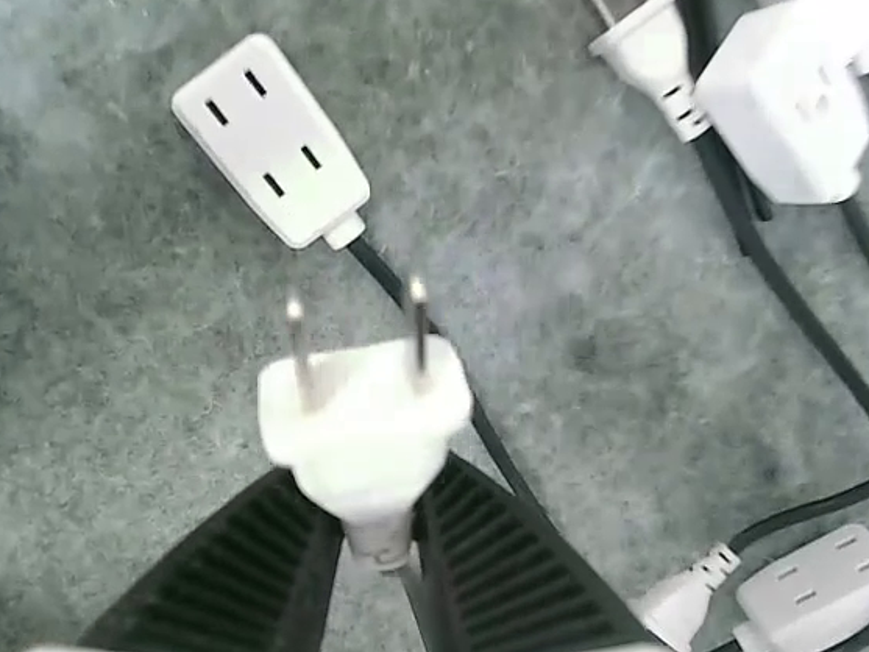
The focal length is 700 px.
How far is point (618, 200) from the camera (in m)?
0.20
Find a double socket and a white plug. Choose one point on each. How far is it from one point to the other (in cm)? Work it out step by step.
Double socket: pixel (272, 138), depth: about 17.3 cm
White plug: pixel (365, 429), depth: about 10.5 cm
Gap across the image: about 6.9 cm
Depth gap = 17.3 - 10.5 = 6.8 cm
Straight-line distance = sqrt(gap across the image^2 + depth gap^2) = sqrt(6.9^2 + 6.8^2) = 9.7 cm
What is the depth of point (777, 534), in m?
0.24
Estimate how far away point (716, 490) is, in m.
0.23
